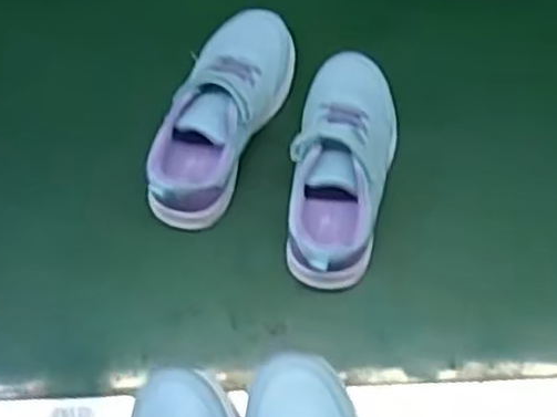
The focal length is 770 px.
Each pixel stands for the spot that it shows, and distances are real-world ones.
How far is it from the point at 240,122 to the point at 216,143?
0.027 metres

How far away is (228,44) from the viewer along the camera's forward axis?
67.4cm

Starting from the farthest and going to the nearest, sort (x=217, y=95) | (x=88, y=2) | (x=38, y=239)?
1. (x=88, y=2)
2. (x=38, y=239)
3. (x=217, y=95)

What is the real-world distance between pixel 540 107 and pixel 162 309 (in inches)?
17.71

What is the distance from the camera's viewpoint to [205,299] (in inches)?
25.90

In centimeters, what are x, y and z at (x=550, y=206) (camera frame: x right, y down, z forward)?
(29.5, -0.2, 81.3)

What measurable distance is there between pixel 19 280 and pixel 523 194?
51.5 centimetres

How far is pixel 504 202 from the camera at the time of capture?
0.832m

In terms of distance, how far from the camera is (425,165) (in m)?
0.851

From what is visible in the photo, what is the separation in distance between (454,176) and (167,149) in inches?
13.76

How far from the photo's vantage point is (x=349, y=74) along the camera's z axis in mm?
657

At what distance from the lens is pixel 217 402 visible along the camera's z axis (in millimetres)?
561

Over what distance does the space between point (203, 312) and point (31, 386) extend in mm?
148

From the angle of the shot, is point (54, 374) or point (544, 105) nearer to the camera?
point (54, 374)

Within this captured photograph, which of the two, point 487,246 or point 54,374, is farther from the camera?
point 487,246

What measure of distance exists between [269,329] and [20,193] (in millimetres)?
258

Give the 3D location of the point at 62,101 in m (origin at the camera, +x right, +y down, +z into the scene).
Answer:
(-0.212, -0.106, 0.771)

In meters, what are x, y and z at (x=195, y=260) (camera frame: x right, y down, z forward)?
(-0.071, 0.044, 0.670)

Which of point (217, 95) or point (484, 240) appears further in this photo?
point (484, 240)

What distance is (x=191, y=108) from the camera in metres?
0.636

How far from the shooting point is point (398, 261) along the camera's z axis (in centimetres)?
86.1

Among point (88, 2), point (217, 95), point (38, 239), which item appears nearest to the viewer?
point (217, 95)

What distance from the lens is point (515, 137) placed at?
2.694ft
